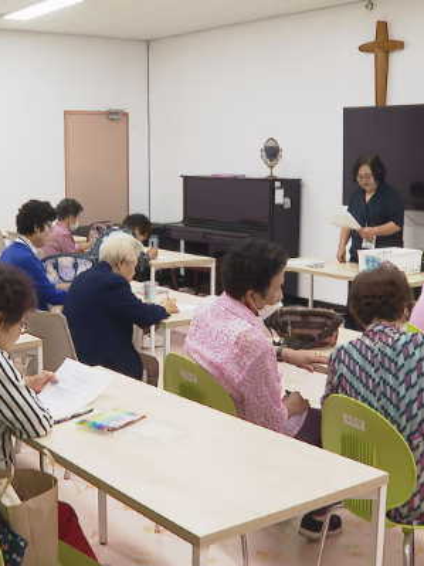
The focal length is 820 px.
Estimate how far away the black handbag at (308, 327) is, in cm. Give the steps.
Edge pixels: (264, 321), (338, 329)
Physical size ≈ 32.0 cm
Size in the image = √((338 − 264)² + (329 − 321)²) = 74 px
Depth = focal length × physical size / size in the image = 820 × 32.0 / 74 = 354.6 cm
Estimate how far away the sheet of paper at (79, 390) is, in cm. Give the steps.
Edge pixels: (96, 367), (54, 421)
Physical size ≈ 22.7 cm
Size in the image = √((96 − 54)² + (421 − 367)²) = 68 px
Depth = focal length × physical size / size in the image = 820 × 22.7 / 68 = 273.7 cm
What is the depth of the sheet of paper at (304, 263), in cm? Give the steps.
Edge pixels: (287, 261), (324, 264)
Physical size ≈ 27.5 cm
Size in the image = √((324 − 287)² + (264 − 261)²) = 37 px
Depth = focal length × physical size / size in the image = 820 × 27.5 / 37 = 609.5 cm
